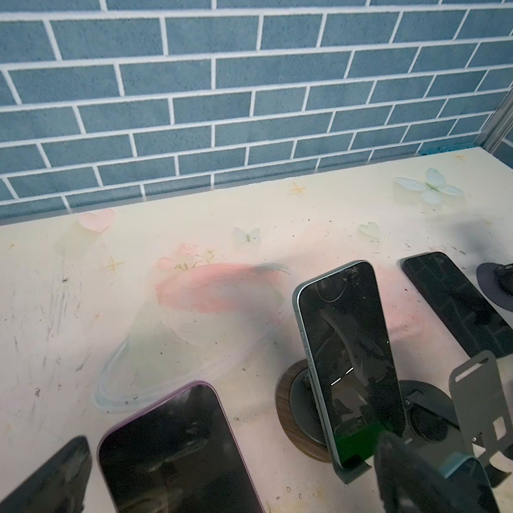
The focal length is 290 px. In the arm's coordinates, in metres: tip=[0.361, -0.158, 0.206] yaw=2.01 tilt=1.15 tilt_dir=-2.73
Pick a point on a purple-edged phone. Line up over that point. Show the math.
Purple-edged phone: pixel (171, 464)
Where the gripper would land: (217, 485)
Gap right in the picture ≈ -0.027 m
Gap up in the picture ≈ 0.008 m
Picture right, in the arm's axes = (cos(yaw), sin(yaw)) = (cos(2.01), sin(2.01)) = (-0.425, 0.905)
Picture up, in the arm's axes = (-sin(yaw), cos(yaw)) = (-0.905, -0.425)
Move = gap right × picture right + gap up × picture up = -0.027 × (-0.425, 0.905) + 0.008 × (-0.905, -0.425) = (0.004, -0.028) m
Target = tip + move = (0.361, -0.158) + (0.004, -0.028) = (0.365, -0.186) m
Distance to move = √(0.004² + (-0.028)²) = 0.028 m
Lined up to begin with (within 0.02 m)? 0.028 ≥ 0.02, so no
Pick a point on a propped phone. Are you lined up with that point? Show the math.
Propped phone: pixel (336, 302)
Where the gripper would land: (217, 485)
Gap right in the picture ≈ 0.086 m
Gap up in the picture ≈ 0.103 m
Picture right, in the arm's axes = (cos(yaw), sin(yaw)) = (cos(2.01), sin(2.01)) = (-0.425, 0.905)
Picture up, in the arm's axes = (-sin(yaw), cos(yaw)) = (-0.905, -0.425)
Move = gap right × picture right + gap up × picture up = 0.086 × (-0.425, 0.905) + 0.103 × (-0.905, -0.425) = (-0.130, 0.034) m
Target = tip + move = (0.361, -0.158) + (-0.130, 0.034) = (0.231, -0.124) m
Distance to move = √((-0.130)² + 0.034²) = 0.134 m
Lined up (within 0.02 m)? 0.134 ≥ 0.02, so no
